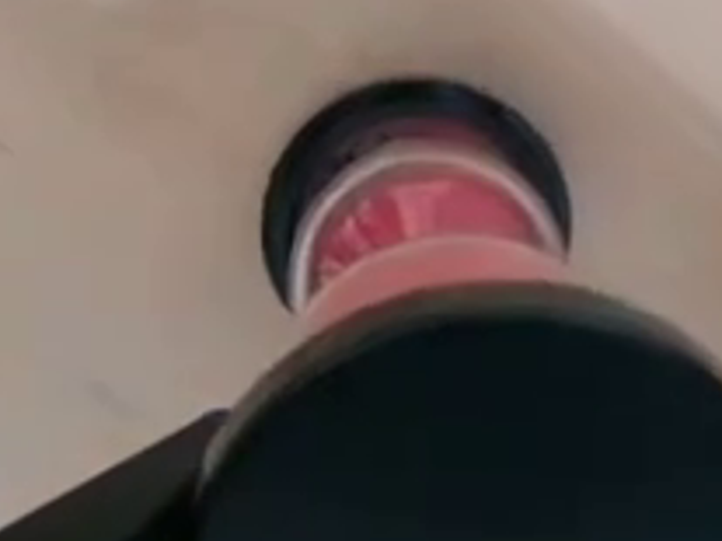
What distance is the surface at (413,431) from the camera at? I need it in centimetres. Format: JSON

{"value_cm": 7.6}

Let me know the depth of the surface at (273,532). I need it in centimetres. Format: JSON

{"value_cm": 7.8}

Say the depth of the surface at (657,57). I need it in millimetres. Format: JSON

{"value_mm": 166}

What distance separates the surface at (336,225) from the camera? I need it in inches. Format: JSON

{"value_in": 6.1}

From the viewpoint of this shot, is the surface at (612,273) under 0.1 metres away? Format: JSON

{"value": false}

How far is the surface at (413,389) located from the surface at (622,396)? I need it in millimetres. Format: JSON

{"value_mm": 14}

